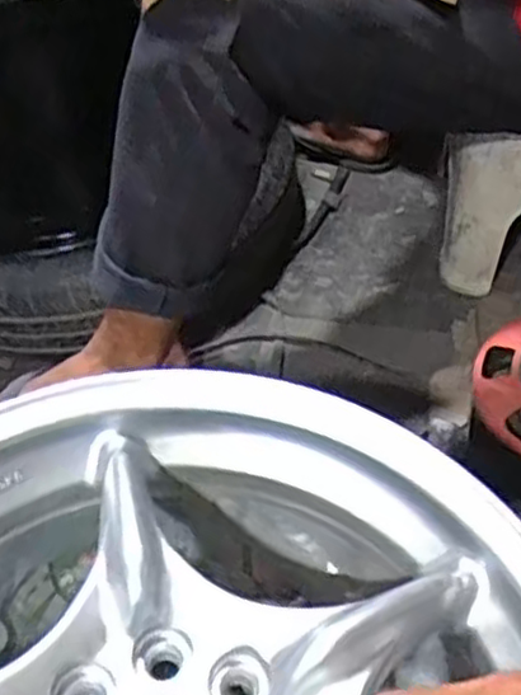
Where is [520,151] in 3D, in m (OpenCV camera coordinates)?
(0.273, -0.205, 0.837)

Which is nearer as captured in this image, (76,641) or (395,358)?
(76,641)

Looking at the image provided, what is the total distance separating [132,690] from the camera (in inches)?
15.83

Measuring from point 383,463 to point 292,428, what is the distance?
5.6 cm

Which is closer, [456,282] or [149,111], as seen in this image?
[149,111]

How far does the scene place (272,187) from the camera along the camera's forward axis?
0.961 meters

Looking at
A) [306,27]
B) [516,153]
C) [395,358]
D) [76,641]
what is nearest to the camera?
[76,641]

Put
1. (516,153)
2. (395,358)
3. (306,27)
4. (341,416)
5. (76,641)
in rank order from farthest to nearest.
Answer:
(395,358), (516,153), (306,27), (341,416), (76,641)

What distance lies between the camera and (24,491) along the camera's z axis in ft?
1.575

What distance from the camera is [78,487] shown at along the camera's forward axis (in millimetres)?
494

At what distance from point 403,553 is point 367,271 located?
22.71 inches

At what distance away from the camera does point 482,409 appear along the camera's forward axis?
2.585ft

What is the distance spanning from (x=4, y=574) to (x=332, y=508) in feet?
0.642

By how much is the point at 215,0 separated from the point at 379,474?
0.366 m

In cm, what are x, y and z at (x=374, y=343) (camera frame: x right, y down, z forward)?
(13.2, -0.5, 94.7)

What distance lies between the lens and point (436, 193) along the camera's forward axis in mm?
1087

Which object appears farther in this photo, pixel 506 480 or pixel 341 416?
pixel 506 480

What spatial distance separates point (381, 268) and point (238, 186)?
1.135 ft

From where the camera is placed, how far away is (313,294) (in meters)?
0.996

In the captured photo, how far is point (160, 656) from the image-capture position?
424 millimetres

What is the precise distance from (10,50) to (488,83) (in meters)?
0.458

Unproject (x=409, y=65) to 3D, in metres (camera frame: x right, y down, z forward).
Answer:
(0.126, -0.238, 0.671)

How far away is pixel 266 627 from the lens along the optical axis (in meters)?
0.417
